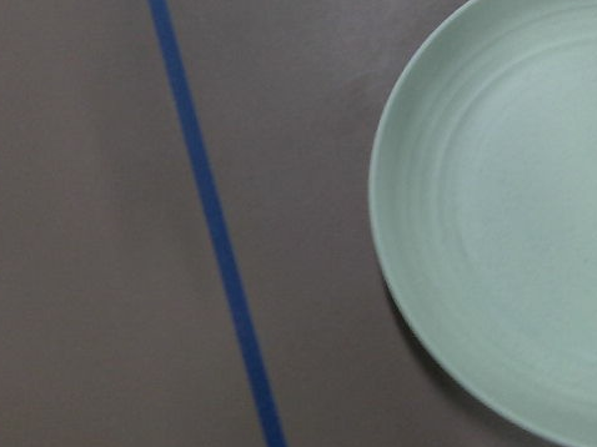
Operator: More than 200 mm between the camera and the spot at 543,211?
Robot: yes
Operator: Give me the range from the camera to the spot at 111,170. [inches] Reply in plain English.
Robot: From the viewpoint of this photo, the spot at 111,170 is 12.6 in away.
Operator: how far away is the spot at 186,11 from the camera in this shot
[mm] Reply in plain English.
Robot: The distance from the camera to the spot at 186,11 is 324 mm.
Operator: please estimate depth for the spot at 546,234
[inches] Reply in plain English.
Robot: The estimated depth of the spot at 546,234 from the camera is 10.4 in.
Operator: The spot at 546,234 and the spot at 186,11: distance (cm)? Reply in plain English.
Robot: The distance separating the spot at 546,234 and the spot at 186,11 is roughly 22.4 cm.
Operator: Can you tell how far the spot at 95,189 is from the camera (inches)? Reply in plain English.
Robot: The range from the camera to the spot at 95,189 is 12.6 in.
